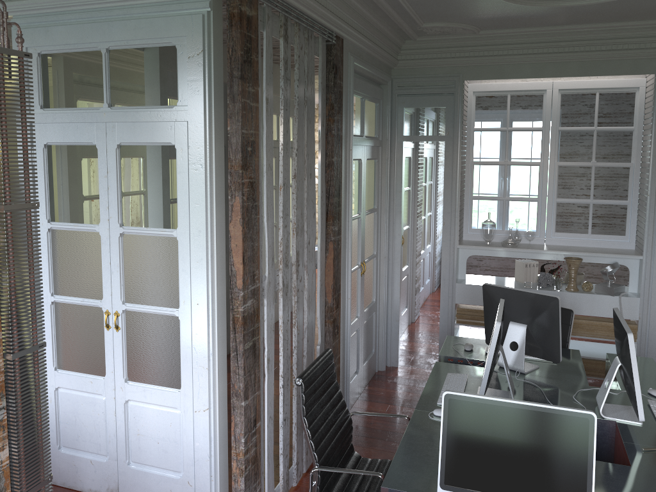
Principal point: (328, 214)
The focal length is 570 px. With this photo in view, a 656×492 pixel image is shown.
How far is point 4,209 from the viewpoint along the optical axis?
4.76 feet

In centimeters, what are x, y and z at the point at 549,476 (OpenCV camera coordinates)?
(71, 84, 182)

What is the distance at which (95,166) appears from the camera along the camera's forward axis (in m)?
3.13

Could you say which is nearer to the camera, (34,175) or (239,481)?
(239,481)

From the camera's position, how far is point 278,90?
6346 mm

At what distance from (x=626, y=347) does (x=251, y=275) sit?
177 cm

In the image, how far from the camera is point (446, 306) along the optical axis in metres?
5.19

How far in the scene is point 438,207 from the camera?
8274mm

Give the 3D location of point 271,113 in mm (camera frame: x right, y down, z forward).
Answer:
(-285, -512, 2888)

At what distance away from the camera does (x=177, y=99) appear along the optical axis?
292 cm

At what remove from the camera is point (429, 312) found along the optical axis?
724 centimetres

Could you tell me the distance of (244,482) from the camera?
8.78 feet

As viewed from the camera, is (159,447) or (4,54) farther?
(159,447)

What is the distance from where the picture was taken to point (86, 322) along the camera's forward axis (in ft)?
10.7

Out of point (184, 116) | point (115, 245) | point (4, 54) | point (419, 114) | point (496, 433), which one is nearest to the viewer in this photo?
point (4, 54)

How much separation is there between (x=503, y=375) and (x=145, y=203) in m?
2.26

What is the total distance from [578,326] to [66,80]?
14.2ft

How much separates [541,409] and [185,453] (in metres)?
2.06

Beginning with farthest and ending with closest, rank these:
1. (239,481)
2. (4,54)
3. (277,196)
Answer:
(277,196) > (239,481) > (4,54)

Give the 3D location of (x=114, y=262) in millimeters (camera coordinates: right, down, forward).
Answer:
(-1182, 266, 3137)

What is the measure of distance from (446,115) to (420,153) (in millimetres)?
1676

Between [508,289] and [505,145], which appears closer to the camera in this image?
[508,289]

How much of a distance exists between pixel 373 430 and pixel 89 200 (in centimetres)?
256
